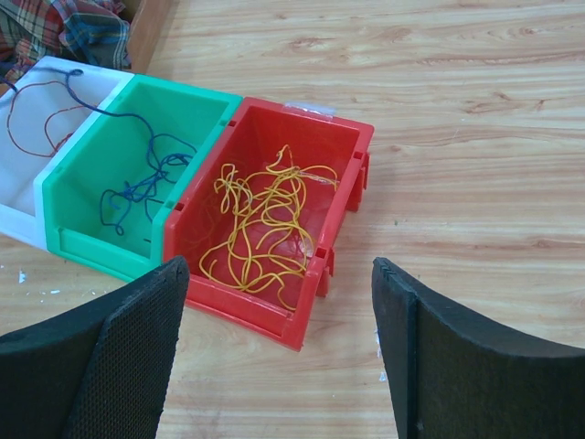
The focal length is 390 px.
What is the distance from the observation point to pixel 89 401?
0.08 m

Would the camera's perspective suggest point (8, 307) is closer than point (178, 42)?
Yes

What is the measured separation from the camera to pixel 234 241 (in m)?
0.35

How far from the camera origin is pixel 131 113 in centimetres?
37.0

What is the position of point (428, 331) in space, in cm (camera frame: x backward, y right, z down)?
(-8.7, 3.0, 2.5)

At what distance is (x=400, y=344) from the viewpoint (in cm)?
10.9

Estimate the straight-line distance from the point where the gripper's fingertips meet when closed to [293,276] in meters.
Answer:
0.19

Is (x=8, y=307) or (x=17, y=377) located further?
(x=8, y=307)

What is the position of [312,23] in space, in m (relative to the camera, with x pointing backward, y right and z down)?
(-0.529, 0.027, -0.266)

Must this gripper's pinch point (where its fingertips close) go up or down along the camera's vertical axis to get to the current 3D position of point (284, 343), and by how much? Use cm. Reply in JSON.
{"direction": "down", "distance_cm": 7.0}

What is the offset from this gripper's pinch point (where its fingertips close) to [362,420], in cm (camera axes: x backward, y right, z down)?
(-13.1, 5.5, 12.5)

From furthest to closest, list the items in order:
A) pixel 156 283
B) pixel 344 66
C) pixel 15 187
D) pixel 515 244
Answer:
pixel 344 66 → pixel 15 187 → pixel 515 244 → pixel 156 283

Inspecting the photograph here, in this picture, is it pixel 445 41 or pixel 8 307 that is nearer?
pixel 8 307

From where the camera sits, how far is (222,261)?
0.35m

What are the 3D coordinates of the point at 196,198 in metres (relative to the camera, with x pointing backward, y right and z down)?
(-0.303, -0.074, -0.016)

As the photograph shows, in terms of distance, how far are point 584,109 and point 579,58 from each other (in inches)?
3.32

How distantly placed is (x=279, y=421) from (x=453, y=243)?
0.671 feet

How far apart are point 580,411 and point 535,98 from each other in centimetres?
46.4

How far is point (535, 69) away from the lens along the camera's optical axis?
44.1 centimetres

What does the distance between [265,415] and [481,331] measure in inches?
9.79

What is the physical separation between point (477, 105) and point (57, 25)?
1.496 feet

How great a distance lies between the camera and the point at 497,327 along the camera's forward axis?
8.4 centimetres

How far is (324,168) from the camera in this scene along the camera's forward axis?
36.2cm

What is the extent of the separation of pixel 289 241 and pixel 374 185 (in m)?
0.10

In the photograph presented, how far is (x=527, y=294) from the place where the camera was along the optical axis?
1.025 ft

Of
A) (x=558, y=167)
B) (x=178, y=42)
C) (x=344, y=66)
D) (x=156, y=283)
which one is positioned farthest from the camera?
(x=178, y=42)

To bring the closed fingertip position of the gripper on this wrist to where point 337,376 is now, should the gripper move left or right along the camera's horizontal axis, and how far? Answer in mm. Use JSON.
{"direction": "right", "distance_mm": 39}
